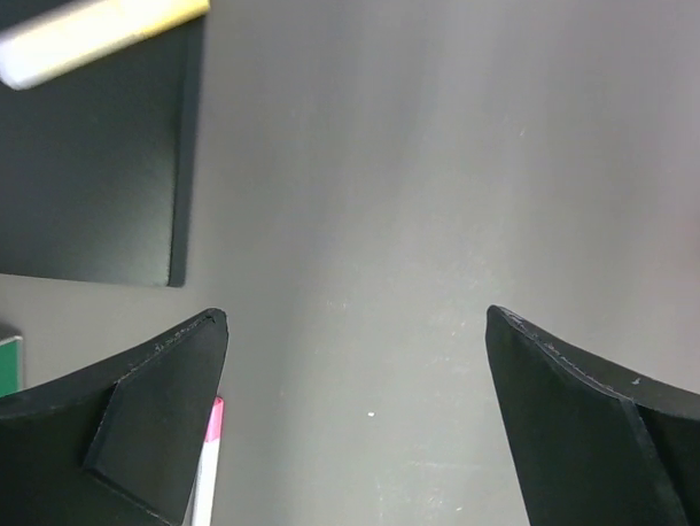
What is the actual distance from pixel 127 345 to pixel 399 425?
0.675 feet

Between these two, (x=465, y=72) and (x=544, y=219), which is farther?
(x=544, y=219)

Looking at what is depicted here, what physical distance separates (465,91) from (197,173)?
17.8 centimetres

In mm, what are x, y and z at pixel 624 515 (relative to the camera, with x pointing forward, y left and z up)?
(73, -45, -42)

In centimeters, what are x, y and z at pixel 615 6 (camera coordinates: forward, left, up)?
(27.7, -16.7, 16.1)

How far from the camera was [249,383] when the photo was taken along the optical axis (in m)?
0.323

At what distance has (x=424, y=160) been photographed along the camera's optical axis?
0.958 feet

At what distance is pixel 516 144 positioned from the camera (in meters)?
0.294

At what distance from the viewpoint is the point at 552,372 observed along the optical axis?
0.316 ft

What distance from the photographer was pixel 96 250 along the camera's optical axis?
11.14 inches

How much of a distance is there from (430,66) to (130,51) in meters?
0.179

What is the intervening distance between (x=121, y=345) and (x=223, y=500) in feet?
0.481

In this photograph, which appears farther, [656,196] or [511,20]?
[656,196]

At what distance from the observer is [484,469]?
0.361m

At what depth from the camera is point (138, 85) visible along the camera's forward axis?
26.3cm

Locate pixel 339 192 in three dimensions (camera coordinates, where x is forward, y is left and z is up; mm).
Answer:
(293, 7, 46)

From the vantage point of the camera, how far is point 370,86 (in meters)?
0.277

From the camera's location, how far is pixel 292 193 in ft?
0.954

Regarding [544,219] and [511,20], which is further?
[544,219]

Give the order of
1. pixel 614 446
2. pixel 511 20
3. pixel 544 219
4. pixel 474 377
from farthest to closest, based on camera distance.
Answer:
pixel 474 377
pixel 544 219
pixel 511 20
pixel 614 446

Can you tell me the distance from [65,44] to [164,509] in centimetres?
25.2

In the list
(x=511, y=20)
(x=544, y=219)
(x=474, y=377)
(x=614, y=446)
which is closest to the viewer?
(x=614, y=446)

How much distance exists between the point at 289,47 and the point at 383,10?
0.199ft
